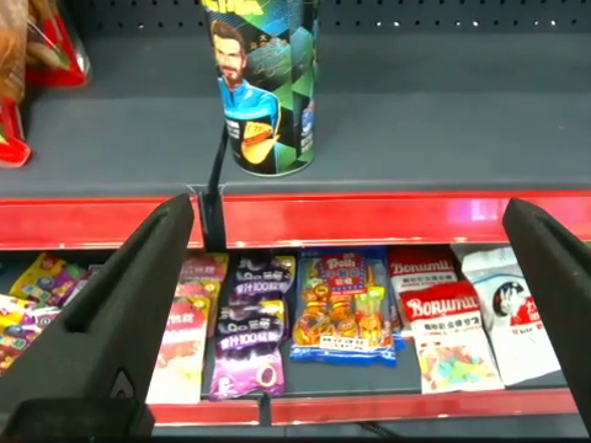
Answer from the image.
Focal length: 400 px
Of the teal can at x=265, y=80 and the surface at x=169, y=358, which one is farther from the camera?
the surface at x=169, y=358

